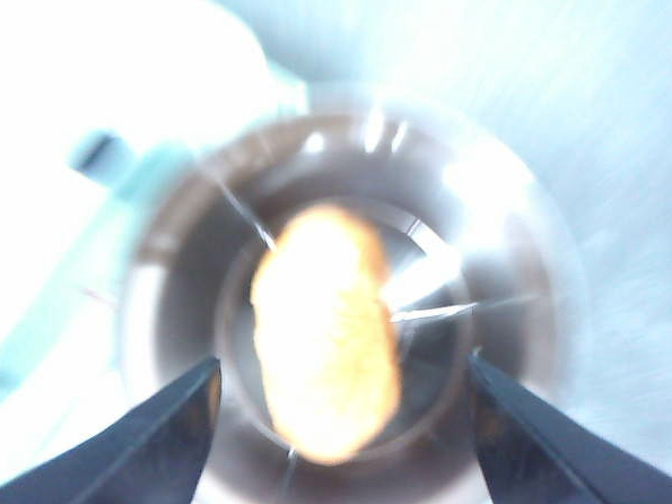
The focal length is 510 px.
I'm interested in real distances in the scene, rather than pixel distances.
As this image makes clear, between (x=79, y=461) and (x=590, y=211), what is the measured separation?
12.01 inches

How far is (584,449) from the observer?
0.080 m

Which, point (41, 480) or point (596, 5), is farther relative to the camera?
point (596, 5)

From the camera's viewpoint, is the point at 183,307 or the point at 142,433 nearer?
the point at 142,433

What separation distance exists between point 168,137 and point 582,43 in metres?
0.258

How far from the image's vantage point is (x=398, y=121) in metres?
0.178

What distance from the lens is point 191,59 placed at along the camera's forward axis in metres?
0.236

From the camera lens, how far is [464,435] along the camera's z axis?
7.54 inches

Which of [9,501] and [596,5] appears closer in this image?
[9,501]

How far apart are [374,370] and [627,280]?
0.206 metres

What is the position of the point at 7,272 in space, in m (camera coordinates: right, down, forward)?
(-0.121, 0.008, 0.190)

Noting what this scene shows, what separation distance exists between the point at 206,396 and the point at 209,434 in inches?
0.41

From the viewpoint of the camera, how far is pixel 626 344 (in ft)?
0.980

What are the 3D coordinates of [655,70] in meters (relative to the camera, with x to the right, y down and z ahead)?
(0.198, -0.112, 0.314)

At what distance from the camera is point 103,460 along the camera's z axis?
0.257 ft

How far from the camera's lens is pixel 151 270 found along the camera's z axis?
179 millimetres

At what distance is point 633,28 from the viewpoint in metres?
0.317

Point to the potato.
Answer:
(324,331)
